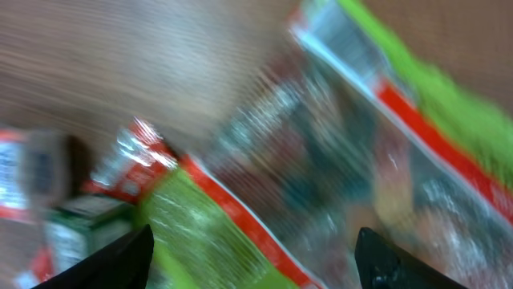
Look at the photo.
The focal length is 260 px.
**Give me the fingertip distance to the small green box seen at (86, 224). Answer in centimetres.**
About 7.5cm.

